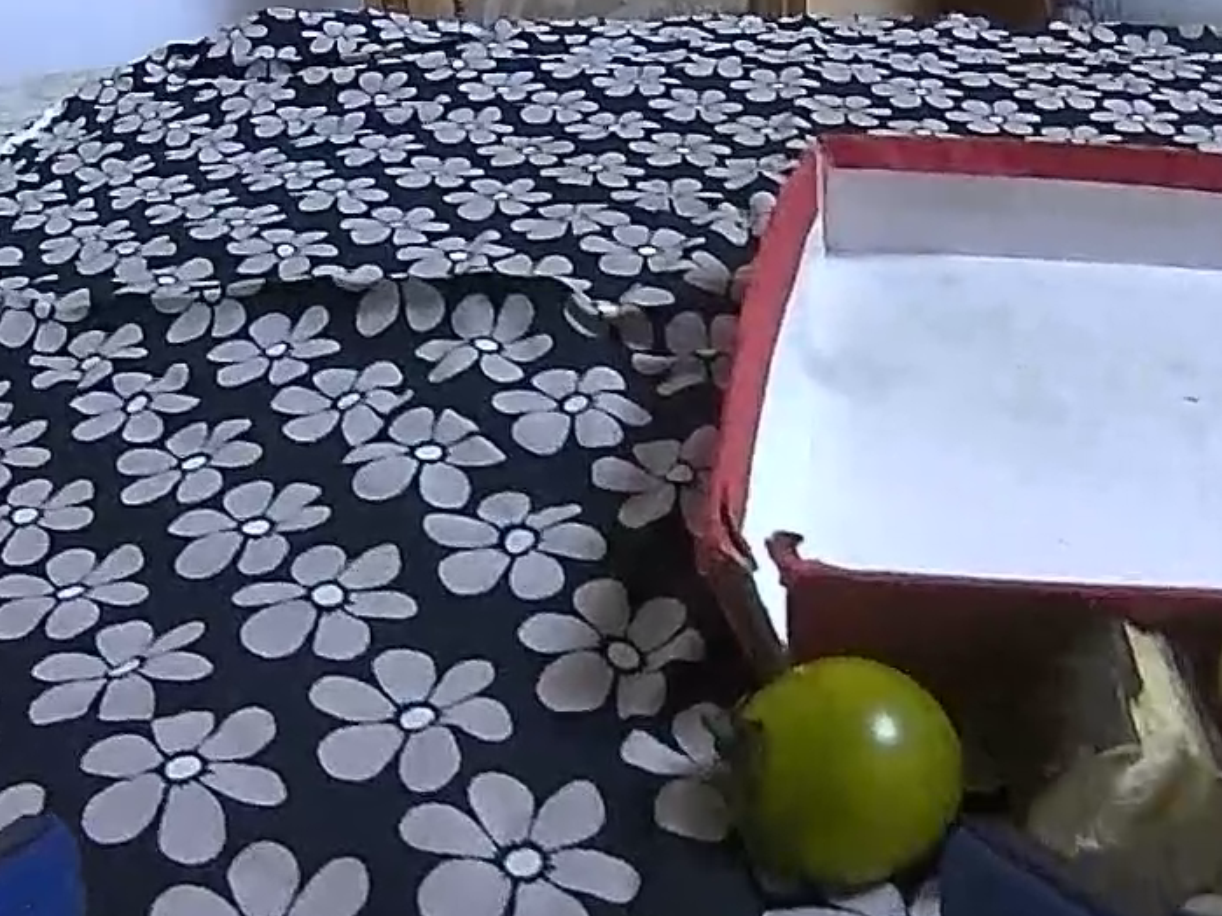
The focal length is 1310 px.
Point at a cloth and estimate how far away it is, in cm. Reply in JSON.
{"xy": [203, 516], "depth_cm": 28.5}
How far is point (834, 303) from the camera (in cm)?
33.1
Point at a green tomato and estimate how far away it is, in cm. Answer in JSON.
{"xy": [852, 771], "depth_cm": 17.1}
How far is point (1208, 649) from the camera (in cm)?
18.1
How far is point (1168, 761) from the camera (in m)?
0.159
